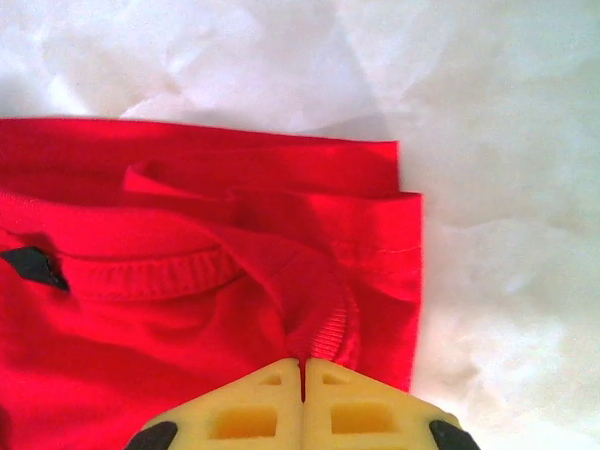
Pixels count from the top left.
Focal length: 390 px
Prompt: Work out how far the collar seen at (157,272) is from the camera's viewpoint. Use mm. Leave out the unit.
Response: 124

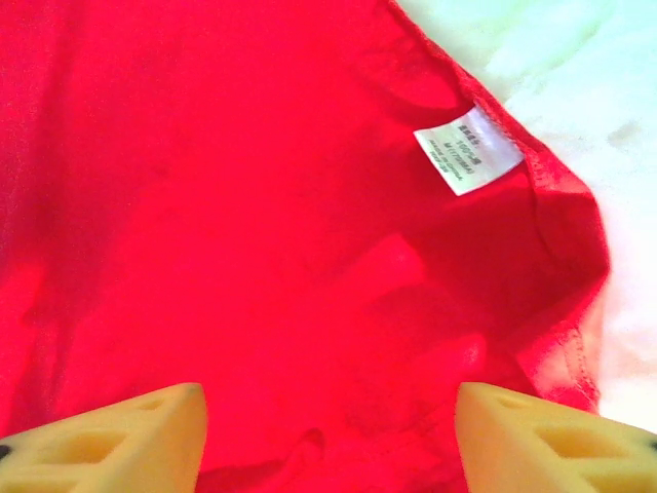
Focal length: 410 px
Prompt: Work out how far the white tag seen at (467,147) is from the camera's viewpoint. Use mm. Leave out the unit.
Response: 160

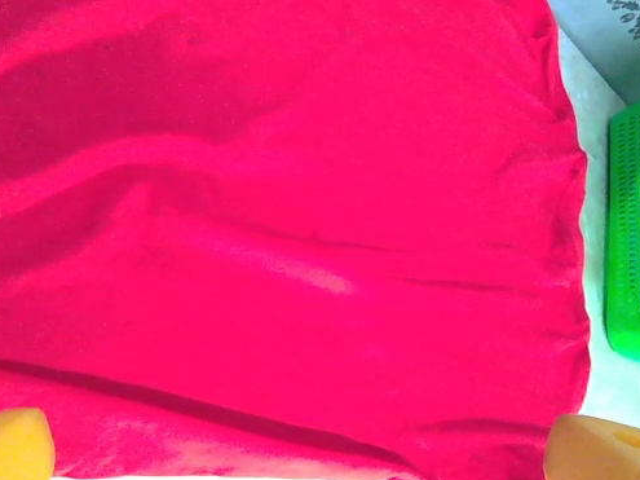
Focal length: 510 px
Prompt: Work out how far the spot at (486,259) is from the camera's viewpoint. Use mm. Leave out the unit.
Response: 430

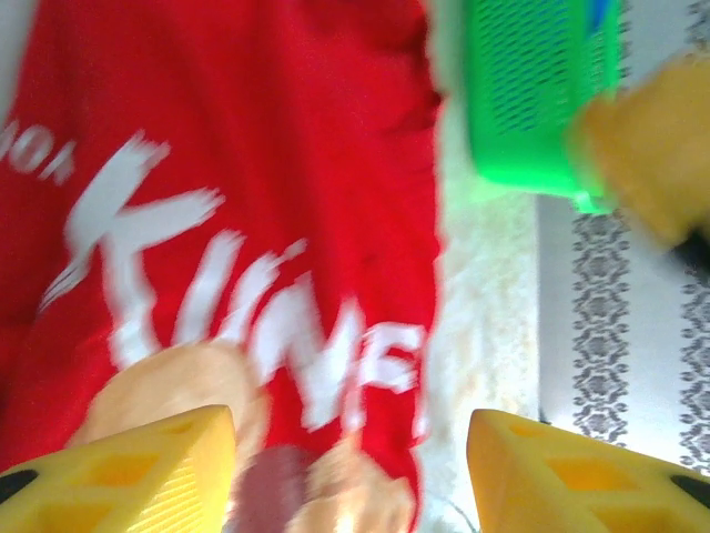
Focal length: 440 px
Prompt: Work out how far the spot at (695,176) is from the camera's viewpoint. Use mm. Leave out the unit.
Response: 106

